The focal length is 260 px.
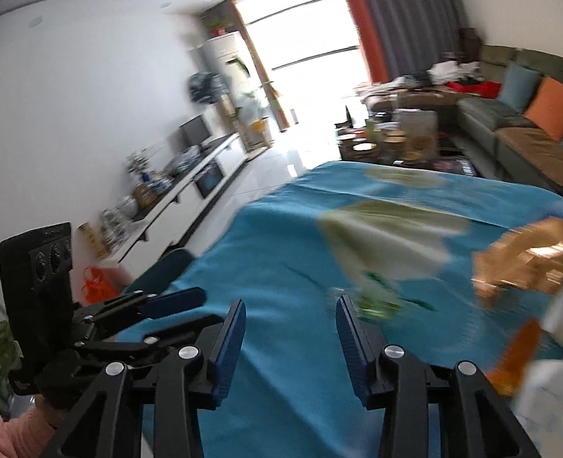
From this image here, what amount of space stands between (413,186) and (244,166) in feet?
9.029

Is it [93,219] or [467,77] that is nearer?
[93,219]

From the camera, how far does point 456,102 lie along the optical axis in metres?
1.539

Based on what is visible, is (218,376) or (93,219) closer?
(218,376)

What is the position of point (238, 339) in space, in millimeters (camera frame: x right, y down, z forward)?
(-18, 45, 97)

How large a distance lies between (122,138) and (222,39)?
1.943 m

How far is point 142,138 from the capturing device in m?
1.938

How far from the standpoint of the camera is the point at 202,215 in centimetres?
215.5

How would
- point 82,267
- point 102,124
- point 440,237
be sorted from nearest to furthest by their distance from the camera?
point 440,237 → point 82,267 → point 102,124

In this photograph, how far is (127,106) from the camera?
69.63 inches

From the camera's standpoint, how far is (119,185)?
1699 millimetres

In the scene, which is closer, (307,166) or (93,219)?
(93,219)

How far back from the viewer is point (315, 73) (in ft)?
10.855

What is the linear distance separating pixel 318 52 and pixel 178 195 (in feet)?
9.593

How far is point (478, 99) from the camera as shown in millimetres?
1341

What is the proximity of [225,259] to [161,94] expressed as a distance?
2606mm

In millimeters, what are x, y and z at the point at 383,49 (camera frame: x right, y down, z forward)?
(1246, -2296, 2444)

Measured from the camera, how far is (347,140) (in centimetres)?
102.3

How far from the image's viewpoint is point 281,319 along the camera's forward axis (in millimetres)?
205

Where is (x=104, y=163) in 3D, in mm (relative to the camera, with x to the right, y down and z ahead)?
(-1367, -522, 1579)

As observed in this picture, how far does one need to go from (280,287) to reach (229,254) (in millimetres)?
95

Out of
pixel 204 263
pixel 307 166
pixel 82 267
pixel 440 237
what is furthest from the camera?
pixel 307 166

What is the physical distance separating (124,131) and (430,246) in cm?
230.0
